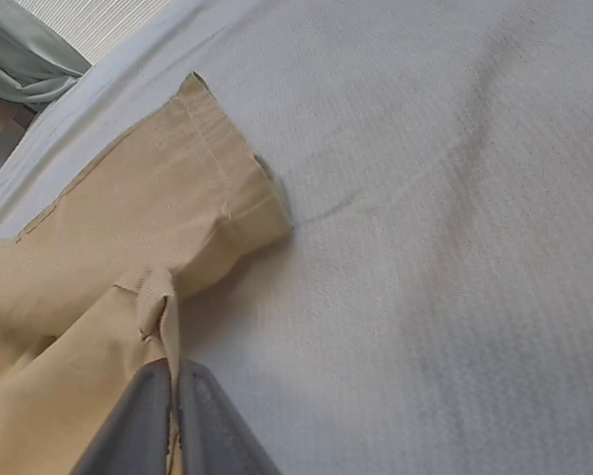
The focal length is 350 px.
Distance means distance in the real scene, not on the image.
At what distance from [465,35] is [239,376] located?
0.564 ft

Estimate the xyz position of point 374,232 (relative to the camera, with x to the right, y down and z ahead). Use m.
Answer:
(0.027, -0.001, 0.124)

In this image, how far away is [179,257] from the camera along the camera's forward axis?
0.112 m

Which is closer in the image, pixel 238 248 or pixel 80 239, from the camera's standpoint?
pixel 238 248

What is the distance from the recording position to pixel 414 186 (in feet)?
0.408

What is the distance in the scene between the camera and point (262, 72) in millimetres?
231

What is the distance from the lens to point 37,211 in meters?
0.348

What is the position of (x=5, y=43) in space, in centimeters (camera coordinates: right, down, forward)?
(-95.9, -66.0, 77.9)

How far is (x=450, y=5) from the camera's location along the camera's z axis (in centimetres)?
16.3

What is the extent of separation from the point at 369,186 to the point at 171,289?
0.081 metres

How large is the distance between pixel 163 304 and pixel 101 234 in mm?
151

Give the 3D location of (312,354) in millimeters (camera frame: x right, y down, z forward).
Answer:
(6, 36, 112)

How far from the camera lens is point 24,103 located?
91.2 cm

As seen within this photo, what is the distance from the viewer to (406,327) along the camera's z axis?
0.103m

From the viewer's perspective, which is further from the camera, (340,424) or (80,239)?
(80,239)

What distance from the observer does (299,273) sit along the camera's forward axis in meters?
0.130

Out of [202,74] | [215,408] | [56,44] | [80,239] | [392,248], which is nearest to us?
[215,408]

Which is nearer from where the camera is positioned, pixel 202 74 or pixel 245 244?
pixel 245 244

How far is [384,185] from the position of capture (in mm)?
131

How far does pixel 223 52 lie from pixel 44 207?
11.04 inches

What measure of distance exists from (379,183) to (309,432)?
86 mm

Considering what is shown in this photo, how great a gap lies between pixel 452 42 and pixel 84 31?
1.307 metres

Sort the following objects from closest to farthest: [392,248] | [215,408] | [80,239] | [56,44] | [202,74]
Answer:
[215,408] → [392,248] → [80,239] → [202,74] → [56,44]
